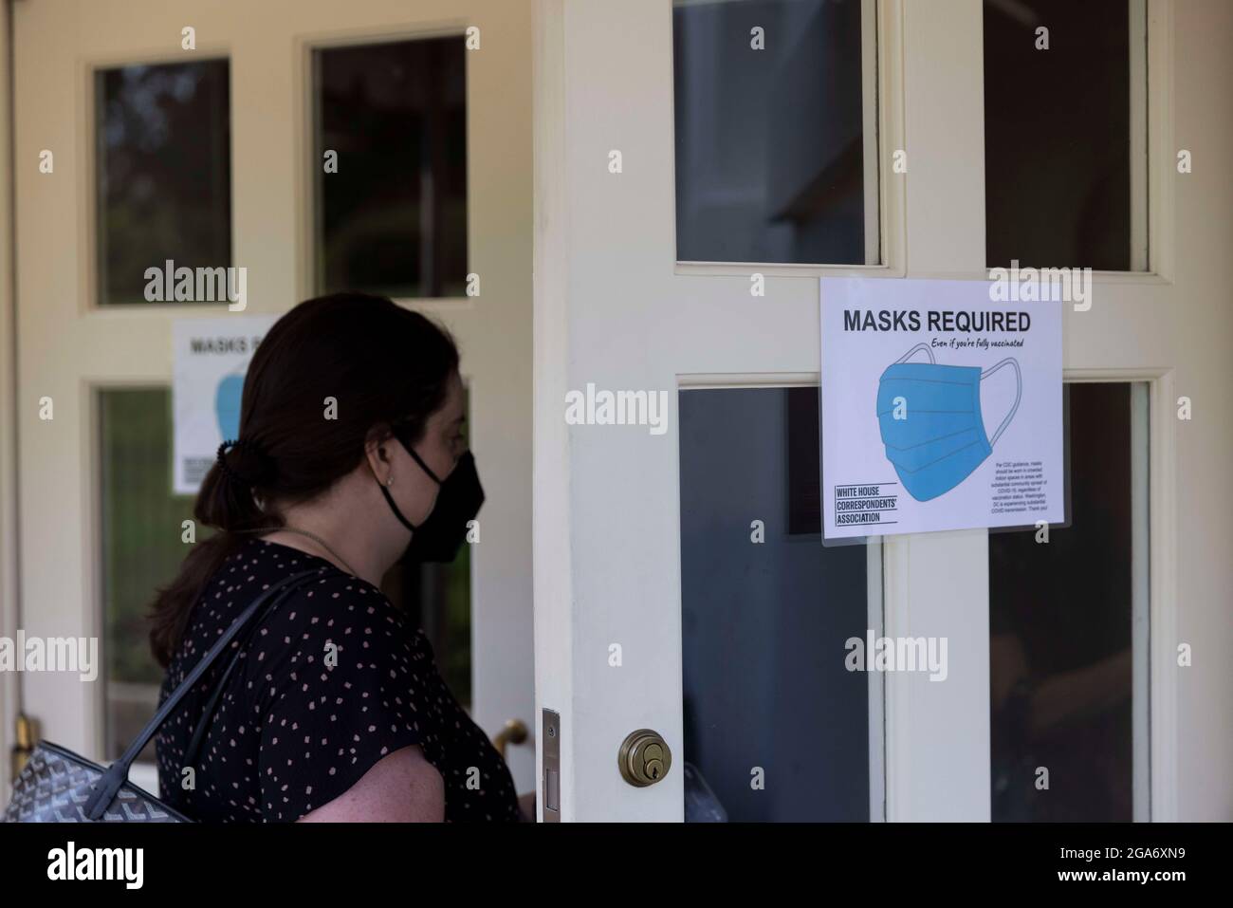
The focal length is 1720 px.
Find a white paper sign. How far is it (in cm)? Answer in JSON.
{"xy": [937, 409], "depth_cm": 138.6}
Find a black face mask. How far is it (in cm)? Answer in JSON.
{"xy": [443, 512], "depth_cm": 173.1}
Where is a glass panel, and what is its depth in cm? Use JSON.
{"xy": [1074, 628], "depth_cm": 147.5}
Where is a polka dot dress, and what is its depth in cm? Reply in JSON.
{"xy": [315, 701], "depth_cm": 135.5}
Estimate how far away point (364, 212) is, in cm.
205.1
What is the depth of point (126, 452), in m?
2.04
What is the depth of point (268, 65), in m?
1.93
